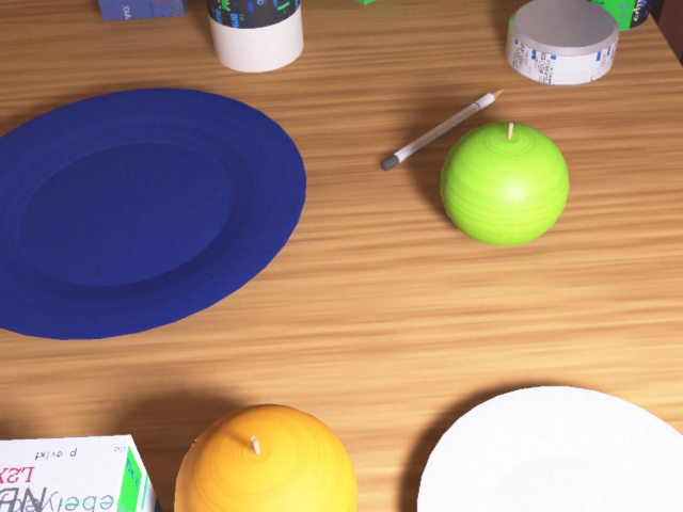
Query: Work out how far the pencil at 439,131 is from the camera's viewpoint.
(A) 0.321 meters
(B) 0.092 meters
(C) 0.172 meters
(D) 0.601 meters
Result: D
Query: Please estimate how far the pencil at 439,131 lies from the plate at 140,210.
(A) 0.145 meters
(B) 0.096 meters
(C) 0.221 meters
Result: C
Query: Does the camera see point 231,421 at a greater distance than the can at 561,42?
(A) No
(B) Yes
Result: A
Query: How far from the camera would you say point 679,31 is?
(A) 2.241 meters
(B) 4.709 meters
(C) 1.066 meters
Result: A
Query: Which is nearer in depth, point 65,168 or point 244,377?
(A) point 65,168
(B) point 244,377
Result: B
Query: Can you tell how far the plate at 140,210 is from the camera?
(A) 0.560 meters
(B) 0.203 meters
(C) 0.122 meters
(D) 0.337 meters
Result: A
